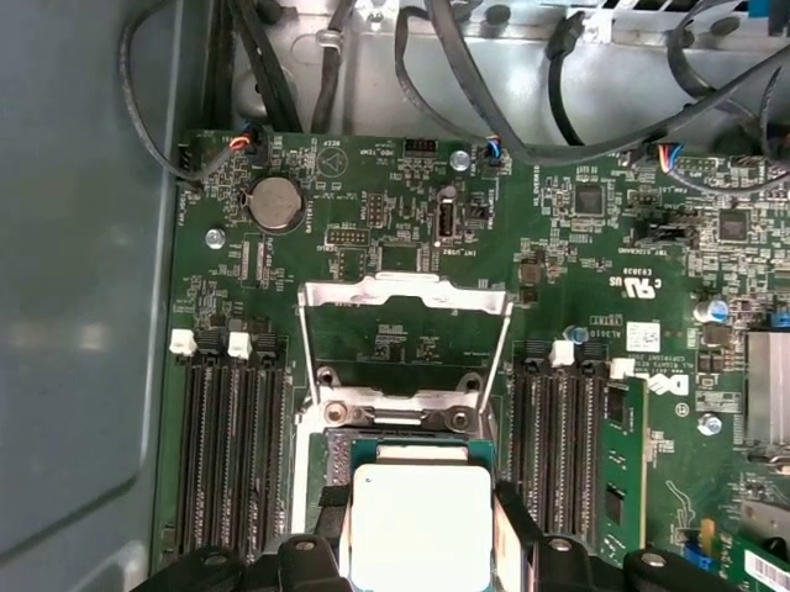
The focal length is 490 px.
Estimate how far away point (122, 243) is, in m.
0.160
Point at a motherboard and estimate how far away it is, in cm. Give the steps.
Location: (583, 317)
Opposite edges: (169, 348), (777, 371)
Span in pixels = sqrt((777 - 169)^2 + (371 - 348)^2) = 608 px
Real span: about 22.2 cm
Depth = focal length * real span / span in pixels = 490 * 22.2 / 608 = 17.9 cm
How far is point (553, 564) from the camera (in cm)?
9.6
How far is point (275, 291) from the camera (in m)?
0.190
